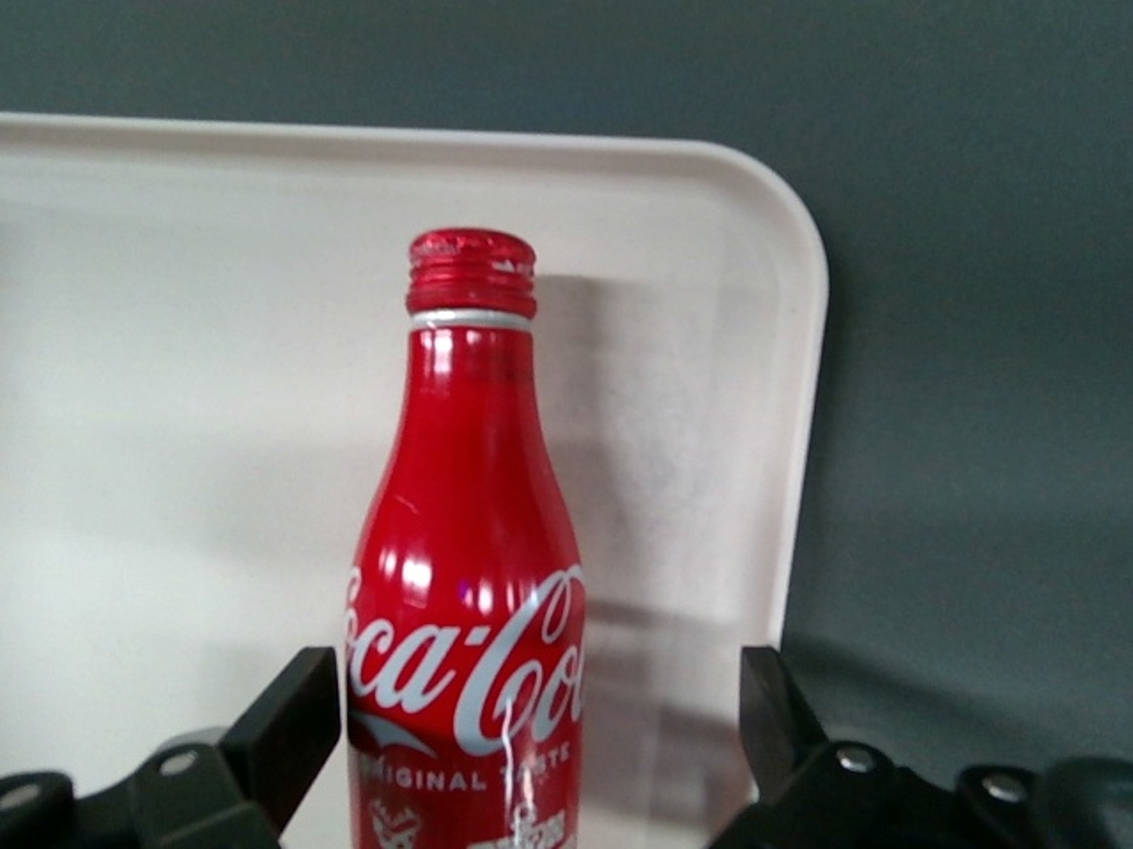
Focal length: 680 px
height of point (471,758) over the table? About 5.6 cm.
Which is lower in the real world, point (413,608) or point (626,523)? Point (626,523).
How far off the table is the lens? About 18.0 cm.
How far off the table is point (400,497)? About 5.1 cm.
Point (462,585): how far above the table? About 5.6 cm.
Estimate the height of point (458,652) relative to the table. About 5.8 cm.
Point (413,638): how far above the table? About 5.8 cm.
